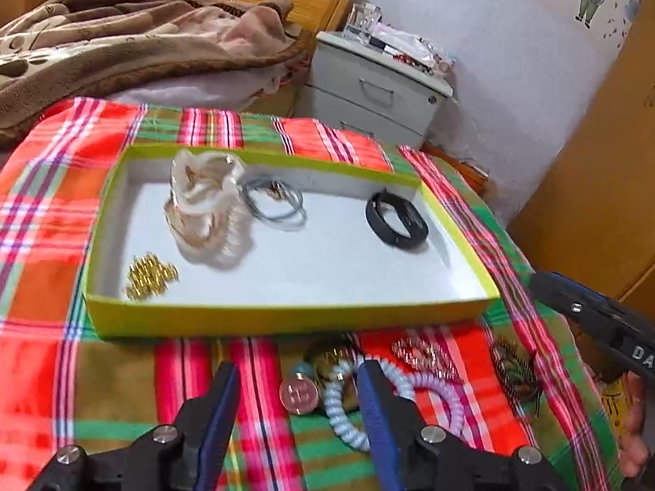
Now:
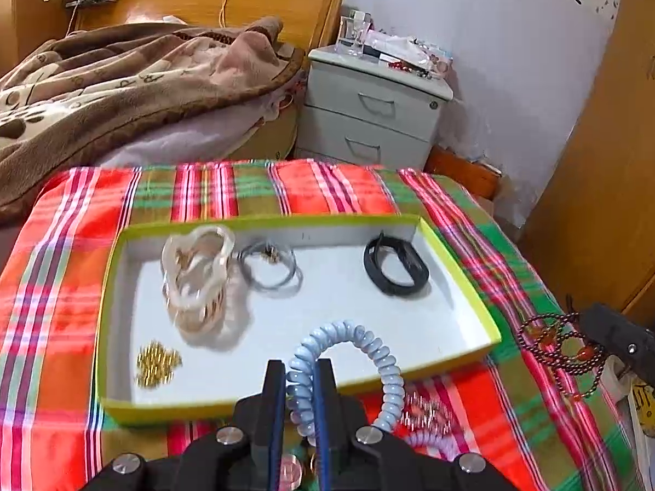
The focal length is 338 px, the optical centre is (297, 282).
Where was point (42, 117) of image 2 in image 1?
[46, 60]
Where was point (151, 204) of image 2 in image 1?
[156, 136]
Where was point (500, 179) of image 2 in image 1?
[486, 183]
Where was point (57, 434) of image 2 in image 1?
[28, 344]
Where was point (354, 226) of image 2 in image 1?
[358, 179]
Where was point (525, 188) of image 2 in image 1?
[510, 196]
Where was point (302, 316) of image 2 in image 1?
[305, 248]
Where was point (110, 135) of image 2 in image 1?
[116, 78]
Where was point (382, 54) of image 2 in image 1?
[387, 46]
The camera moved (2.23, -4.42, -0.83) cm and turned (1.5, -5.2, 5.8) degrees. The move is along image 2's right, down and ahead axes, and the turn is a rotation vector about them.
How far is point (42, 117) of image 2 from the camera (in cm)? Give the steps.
In image 1: (46, 60)
Lens distortion: too large to triangulate
Depth: about 50.8 cm
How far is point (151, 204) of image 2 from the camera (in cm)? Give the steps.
In image 1: (156, 136)
Lens distortion: too large to triangulate
Depth: about 31.2 cm
